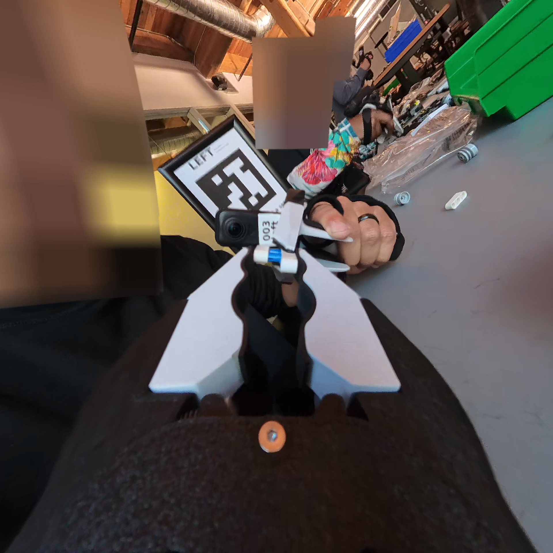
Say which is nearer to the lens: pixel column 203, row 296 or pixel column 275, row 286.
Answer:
Pixel column 203, row 296.
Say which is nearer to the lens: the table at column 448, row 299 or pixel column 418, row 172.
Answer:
The table at column 448, row 299.
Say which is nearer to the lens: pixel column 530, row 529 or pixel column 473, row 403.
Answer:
Pixel column 530, row 529.
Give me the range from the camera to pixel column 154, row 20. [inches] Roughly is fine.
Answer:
112 inches.
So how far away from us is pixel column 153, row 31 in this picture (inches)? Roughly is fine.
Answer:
116 inches.
